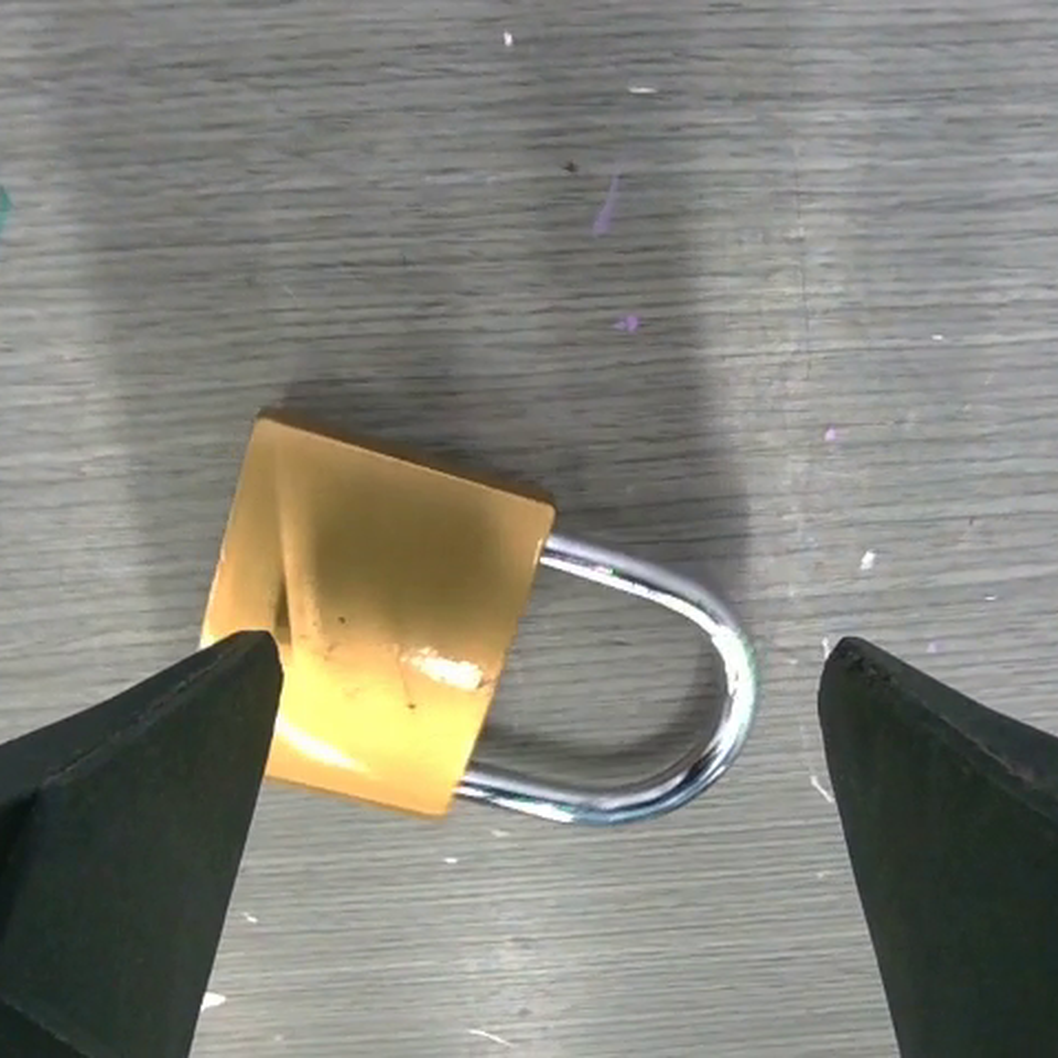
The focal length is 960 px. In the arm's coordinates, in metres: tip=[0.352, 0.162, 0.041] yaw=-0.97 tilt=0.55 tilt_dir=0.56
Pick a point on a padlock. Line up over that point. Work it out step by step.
Padlock: pixel (386, 549)
Where the gripper would land: (537, 590)
Error right in the image ≈ -0.024 m
Error up in the image ≈ 0.014 m
Image right, in the arm's axes = (cos(yaw), sin(yaw)) = (cos(-0.97), sin(-0.97)) = (0.565, -0.825)
Image up, in the arm's axes = (-sin(yaw), cos(yaw)) = (0.825, 0.565)
Move = error right * image right + error up * image up = -0.024 * (0.565, -0.825) + 0.014 * (0.825, 0.565) = (-0.002, 0.028) m
Goal = tip + move = (0.352, 0.162) + (-0.002, 0.028) = (0.350, 0.190) m
Distance to move = sqrt((-0.002)^2 + 0.028^2) = 0.028 m
Lined up already (within 0.02 m)? 0.028 >= 0.02, so no
